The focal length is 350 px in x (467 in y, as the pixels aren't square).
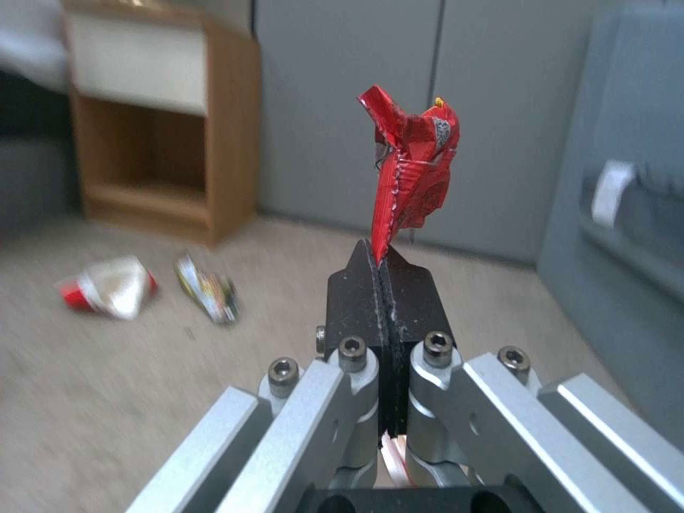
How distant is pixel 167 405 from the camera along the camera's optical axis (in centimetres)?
49.5

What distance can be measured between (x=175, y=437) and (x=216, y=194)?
53.5 cm

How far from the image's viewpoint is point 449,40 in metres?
0.955

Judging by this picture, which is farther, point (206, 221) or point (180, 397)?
point (206, 221)

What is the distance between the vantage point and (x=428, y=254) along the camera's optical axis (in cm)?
107.6

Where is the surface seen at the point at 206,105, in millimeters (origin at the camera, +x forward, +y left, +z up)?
(812, 319, 270)

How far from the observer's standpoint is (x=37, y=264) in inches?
28.67

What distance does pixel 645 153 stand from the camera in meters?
0.794

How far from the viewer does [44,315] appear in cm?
60.0

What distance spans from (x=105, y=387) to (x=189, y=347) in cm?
12.8

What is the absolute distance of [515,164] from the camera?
3.334 ft

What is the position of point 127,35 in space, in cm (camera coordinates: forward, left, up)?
(78.8, 49.2, 38.3)

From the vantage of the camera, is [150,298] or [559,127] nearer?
[150,298]

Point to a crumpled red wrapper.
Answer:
(410, 171)

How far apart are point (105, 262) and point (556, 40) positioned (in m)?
1.194

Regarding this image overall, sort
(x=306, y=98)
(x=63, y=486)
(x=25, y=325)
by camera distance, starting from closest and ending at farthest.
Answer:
(x=63, y=486), (x=25, y=325), (x=306, y=98)

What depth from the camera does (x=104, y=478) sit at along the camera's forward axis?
0.401m

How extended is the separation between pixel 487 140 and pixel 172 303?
891mm
